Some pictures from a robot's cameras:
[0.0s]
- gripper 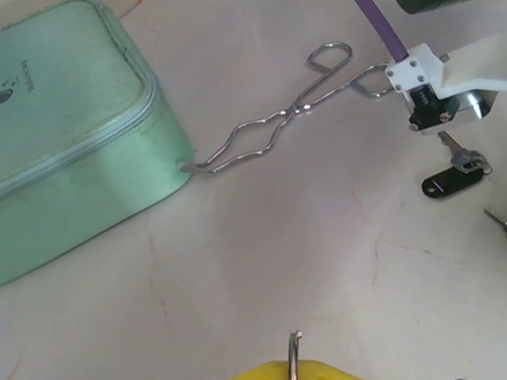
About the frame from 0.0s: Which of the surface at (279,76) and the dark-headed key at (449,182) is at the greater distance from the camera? The surface at (279,76), it's more distant.
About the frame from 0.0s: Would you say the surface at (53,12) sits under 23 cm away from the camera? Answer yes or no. No
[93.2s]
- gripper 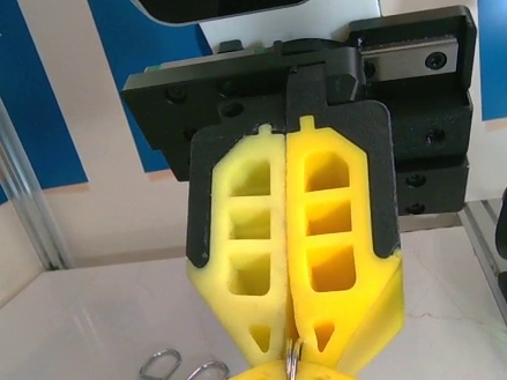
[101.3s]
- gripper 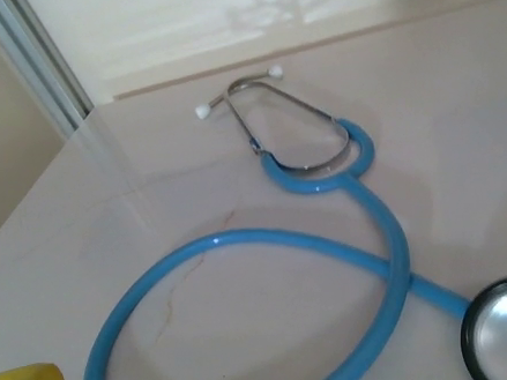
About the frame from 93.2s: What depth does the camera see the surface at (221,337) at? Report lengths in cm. It's about 51.4 cm away.
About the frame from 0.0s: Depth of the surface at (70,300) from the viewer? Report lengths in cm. It's 34.8 cm away.
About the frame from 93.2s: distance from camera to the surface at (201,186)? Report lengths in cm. 11.6 cm from the camera.
